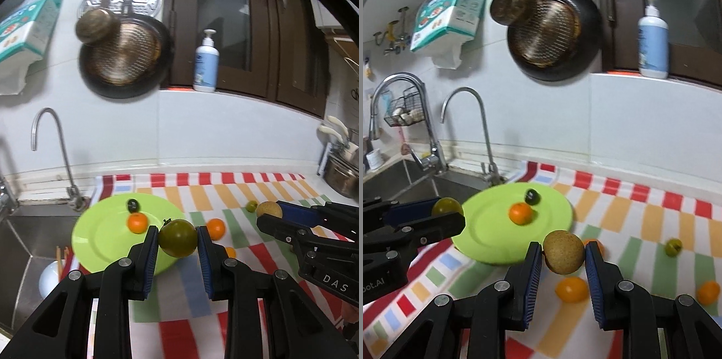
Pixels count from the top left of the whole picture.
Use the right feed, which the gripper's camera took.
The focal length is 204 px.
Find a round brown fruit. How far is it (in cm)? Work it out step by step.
Location: (563, 252)
Opposite edges: (563, 230), (563, 275)
Size in pixels = 275 - 230 = 45 px
Physical size ≈ 2.6 cm
Depth = focal length * physical size / size in pixels = 204 * 2.6 / 45 = 11.8 cm
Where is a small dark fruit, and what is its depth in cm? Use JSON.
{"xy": [532, 197], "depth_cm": 38.6}
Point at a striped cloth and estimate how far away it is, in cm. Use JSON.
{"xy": [659, 262], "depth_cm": 26.9}
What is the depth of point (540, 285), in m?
0.249
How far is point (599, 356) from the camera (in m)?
0.164
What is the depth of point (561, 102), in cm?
42.4
